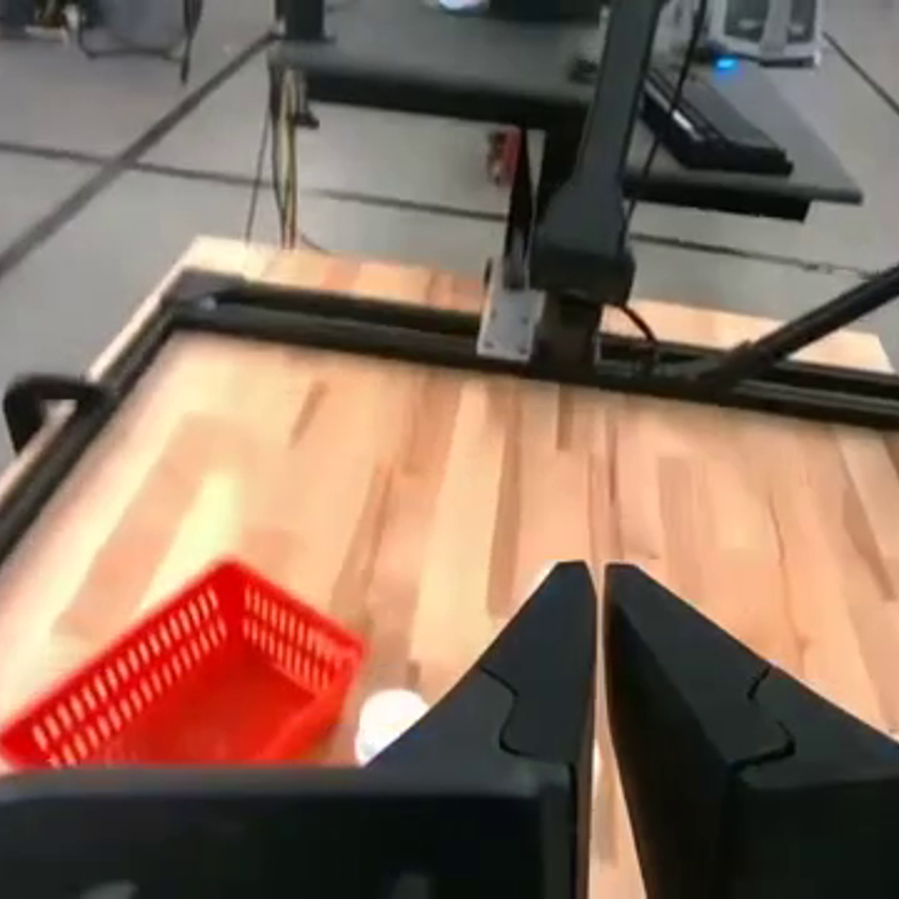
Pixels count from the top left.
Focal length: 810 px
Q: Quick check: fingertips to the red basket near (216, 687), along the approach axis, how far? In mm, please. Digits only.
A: 316
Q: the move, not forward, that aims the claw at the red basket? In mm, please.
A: 200 to the left, then 244 down
